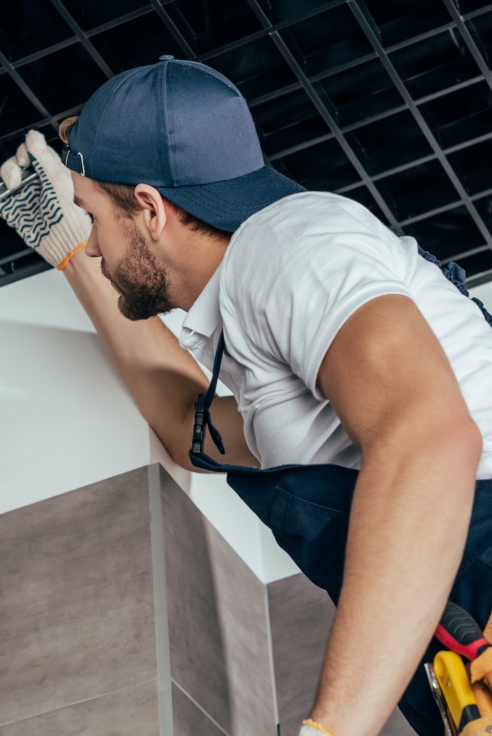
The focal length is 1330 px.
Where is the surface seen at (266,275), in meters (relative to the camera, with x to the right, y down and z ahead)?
(0.02, -0.09, 1.38)

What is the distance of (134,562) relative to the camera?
2.25 m

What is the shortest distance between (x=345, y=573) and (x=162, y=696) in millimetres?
1025

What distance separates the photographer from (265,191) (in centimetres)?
162

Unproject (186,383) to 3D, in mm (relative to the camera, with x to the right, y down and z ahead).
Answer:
(-105, 28, 2367)

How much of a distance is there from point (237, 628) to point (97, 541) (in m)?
0.37

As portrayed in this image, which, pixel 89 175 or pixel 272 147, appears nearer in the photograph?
pixel 89 175

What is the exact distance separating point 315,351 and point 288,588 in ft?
4.75

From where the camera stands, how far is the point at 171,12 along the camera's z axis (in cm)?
230

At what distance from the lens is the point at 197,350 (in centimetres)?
162

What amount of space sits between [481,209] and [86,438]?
0.94m

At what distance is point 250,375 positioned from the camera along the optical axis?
4.85 feet

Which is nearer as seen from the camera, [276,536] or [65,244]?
[276,536]

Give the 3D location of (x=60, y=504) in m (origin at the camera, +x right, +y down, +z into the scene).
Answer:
(-0.33, 0.25, 2.38)

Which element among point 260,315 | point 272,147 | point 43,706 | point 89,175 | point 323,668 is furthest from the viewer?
point 272,147

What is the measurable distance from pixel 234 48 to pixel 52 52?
12.4 inches

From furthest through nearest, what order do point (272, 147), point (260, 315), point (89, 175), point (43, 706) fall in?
point (272, 147)
point (43, 706)
point (89, 175)
point (260, 315)

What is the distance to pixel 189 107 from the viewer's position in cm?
161

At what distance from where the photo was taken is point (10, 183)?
2.35 meters

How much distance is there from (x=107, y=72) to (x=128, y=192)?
801 mm

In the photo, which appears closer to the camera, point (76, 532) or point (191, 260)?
point (191, 260)

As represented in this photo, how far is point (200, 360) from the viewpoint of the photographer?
164 cm

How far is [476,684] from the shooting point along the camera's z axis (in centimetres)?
121
